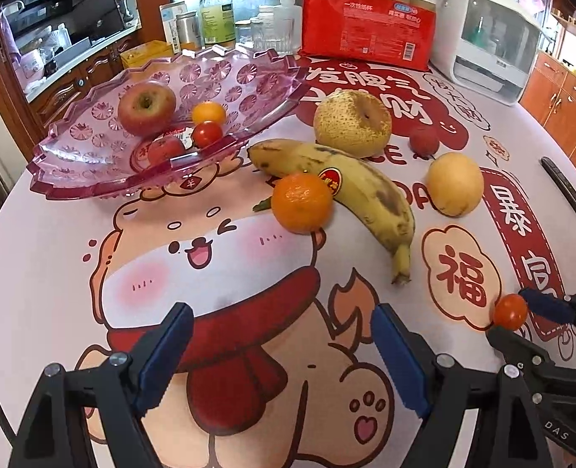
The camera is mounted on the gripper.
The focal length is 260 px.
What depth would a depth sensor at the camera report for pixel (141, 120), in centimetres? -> 21.2cm
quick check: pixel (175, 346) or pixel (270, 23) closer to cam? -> pixel (175, 346)
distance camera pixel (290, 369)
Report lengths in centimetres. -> 12.8cm
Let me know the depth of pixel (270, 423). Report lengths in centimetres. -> 11.0cm
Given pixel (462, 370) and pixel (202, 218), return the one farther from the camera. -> pixel (202, 218)
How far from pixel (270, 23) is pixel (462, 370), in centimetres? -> 60.8cm
